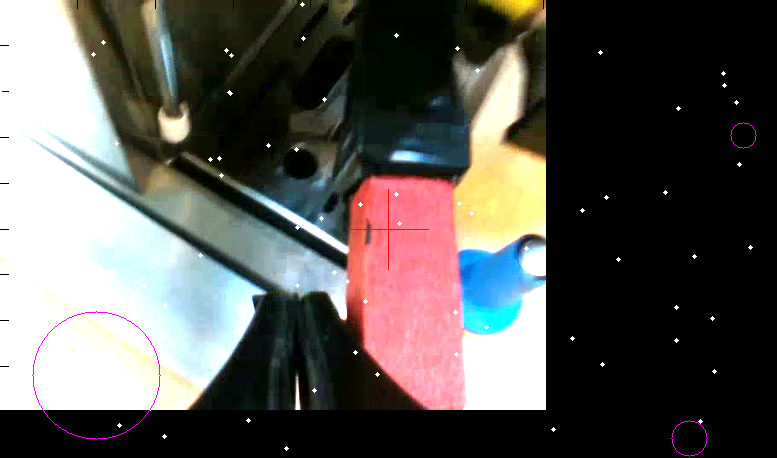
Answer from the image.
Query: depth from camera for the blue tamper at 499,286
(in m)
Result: Approximately 0.277 m
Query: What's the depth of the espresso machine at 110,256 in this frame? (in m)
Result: Approximately 0.239 m
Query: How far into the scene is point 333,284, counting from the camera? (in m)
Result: Approximately 0.244 m
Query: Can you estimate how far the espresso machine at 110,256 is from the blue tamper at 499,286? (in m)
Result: Approximately 0.199 m
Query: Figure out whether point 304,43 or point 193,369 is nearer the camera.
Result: Point 193,369
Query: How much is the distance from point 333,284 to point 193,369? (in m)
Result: Approximately 0.075 m
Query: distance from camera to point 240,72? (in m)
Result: Approximately 0.275 m
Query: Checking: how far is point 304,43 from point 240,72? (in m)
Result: Approximately 0.042 m
